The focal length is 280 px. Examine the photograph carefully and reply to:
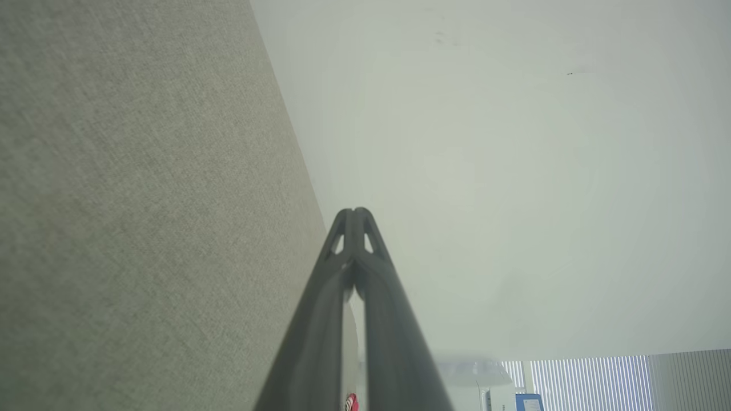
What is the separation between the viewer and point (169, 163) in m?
0.174

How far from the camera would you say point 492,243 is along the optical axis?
77.4 cm

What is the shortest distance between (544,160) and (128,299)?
2.381ft

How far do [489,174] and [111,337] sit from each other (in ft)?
2.231

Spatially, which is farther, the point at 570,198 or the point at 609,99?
the point at 570,198

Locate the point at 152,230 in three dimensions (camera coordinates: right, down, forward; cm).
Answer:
(-12.1, 2.0, 15.9)

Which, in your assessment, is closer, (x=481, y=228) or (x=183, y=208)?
(x=183, y=208)

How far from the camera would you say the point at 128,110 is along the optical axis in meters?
0.151

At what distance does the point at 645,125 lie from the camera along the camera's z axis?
560 mm

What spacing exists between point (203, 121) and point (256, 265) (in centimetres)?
13.1

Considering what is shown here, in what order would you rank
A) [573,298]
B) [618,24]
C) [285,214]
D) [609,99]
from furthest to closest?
[573,298]
[609,99]
[618,24]
[285,214]

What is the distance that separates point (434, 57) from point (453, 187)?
29.9 centimetres

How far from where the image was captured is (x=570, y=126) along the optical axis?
0.575 meters

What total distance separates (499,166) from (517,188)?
3.25 inches

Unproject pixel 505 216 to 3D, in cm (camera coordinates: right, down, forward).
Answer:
(36.5, 5.6, 72.0)

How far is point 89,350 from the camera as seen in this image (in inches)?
4.85

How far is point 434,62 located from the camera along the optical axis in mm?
523

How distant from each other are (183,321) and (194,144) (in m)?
0.119

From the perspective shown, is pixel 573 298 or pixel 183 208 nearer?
pixel 183 208

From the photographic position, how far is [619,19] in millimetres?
456

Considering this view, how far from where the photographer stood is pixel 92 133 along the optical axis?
5.17 inches

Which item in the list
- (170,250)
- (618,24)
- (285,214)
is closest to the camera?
(170,250)

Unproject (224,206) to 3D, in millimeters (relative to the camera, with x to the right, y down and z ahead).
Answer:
(-110, 9, 222)
